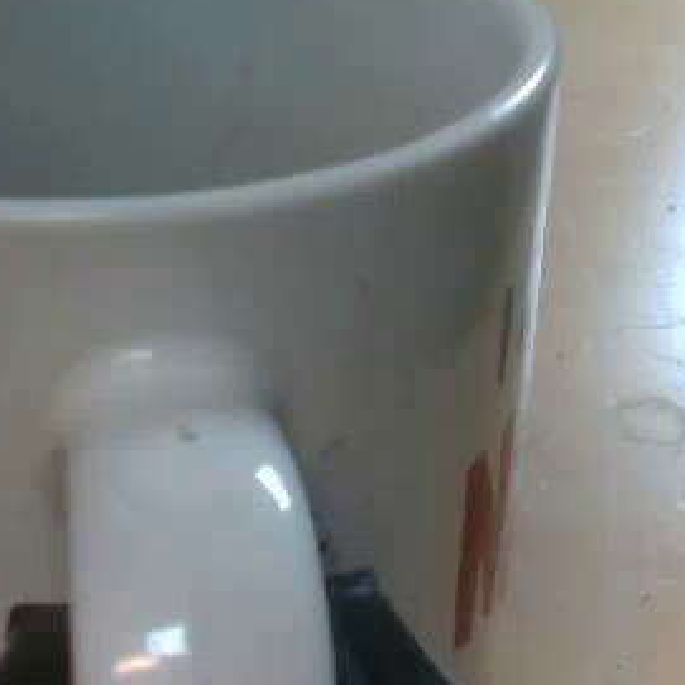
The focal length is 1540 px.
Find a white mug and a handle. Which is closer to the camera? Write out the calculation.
White mug: pixel (125, 228), depth: about 12.2 cm
Handle: pixel (203, 668), depth: about 9.0 cm
Comparison: 9.0 < 12.2
Closer: handle
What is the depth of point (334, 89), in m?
0.184
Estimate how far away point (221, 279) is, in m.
0.125
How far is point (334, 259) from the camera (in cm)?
12.8
